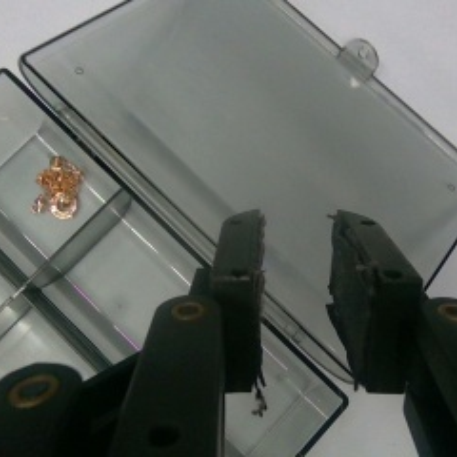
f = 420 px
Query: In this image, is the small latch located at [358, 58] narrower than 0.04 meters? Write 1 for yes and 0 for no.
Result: 1
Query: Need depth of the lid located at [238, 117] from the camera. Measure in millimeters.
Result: 207 millimeters
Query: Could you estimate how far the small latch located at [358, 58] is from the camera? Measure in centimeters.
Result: 21.4 centimeters
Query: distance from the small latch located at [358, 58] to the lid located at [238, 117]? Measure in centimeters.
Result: 7.0 centimeters
